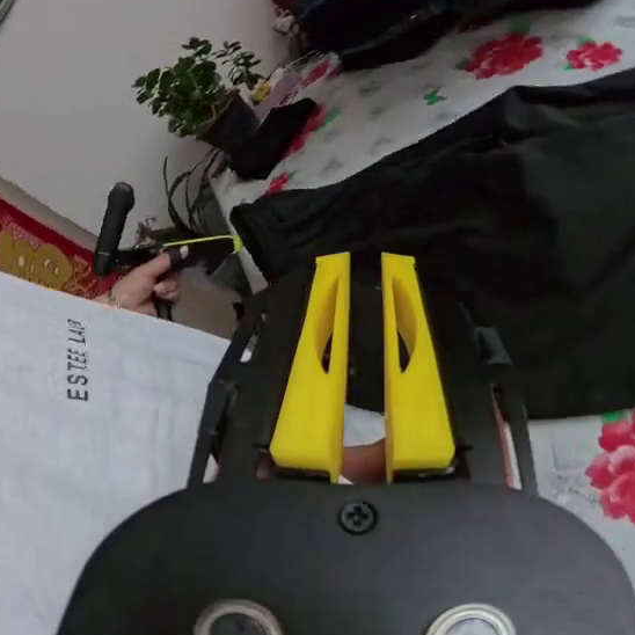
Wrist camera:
At which pixel can you see the pants, and how far away, in meters? Write "unknown" for anything that's not in the picture.
Answer: (598, 207), 0.162 metres
